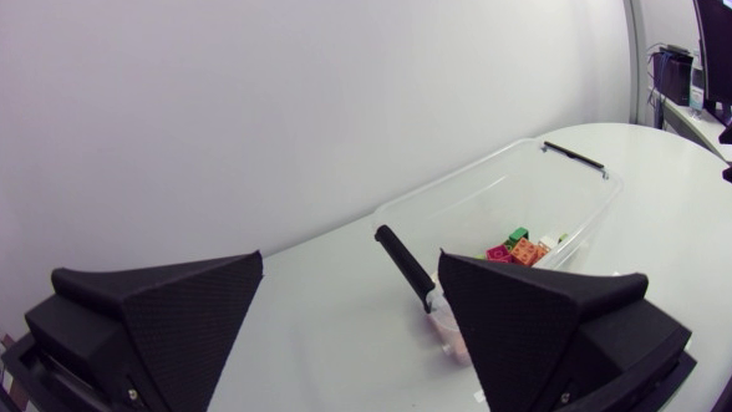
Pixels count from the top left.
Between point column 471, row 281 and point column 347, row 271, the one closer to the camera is point column 471, row 281.
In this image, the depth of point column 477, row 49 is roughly 559 millimetres.
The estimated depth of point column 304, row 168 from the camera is 561 millimetres.
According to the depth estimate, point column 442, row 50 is 537 millimetres from the camera.
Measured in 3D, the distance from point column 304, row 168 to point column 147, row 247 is 424 millimetres.
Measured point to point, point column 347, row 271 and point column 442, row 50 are 505 millimetres apart.
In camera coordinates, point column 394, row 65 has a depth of 521 millimetres.
